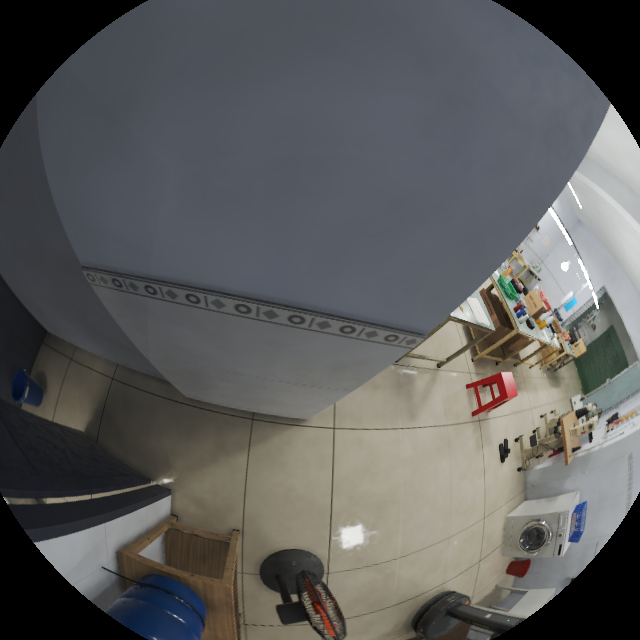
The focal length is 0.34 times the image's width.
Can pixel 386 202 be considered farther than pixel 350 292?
No

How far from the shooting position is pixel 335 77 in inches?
4.39

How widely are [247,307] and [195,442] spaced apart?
1238mm

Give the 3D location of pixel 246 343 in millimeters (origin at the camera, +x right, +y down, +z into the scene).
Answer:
(-181, 58, 515)

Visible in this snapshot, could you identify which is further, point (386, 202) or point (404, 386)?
point (404, 386)

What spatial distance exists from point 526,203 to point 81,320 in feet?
5.253

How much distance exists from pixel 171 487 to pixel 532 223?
1.844 m

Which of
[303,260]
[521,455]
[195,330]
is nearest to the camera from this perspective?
[303,260]

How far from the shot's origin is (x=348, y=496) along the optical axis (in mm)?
1138

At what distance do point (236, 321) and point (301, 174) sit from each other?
0.324 metres

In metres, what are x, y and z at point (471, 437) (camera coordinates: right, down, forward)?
(1.530, 1.187, 1.615)

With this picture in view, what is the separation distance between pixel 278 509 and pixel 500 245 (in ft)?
5.217

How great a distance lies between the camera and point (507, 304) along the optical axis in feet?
5.886

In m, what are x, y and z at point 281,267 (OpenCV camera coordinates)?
(-0.058, -0.080, 0.322)

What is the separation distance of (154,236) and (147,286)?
0.459 ft

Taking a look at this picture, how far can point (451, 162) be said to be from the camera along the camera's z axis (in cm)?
16.9

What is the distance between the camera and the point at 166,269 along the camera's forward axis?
0.321 metres

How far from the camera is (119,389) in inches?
41.06

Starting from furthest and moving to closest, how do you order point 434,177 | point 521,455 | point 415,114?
point 521,455 → point 434,177 → point 415,114

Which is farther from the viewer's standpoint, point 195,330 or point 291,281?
point 195,330

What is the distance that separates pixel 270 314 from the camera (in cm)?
41.1

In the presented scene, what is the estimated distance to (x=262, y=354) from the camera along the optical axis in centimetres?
56.1

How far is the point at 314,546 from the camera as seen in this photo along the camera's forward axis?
0.871 metres
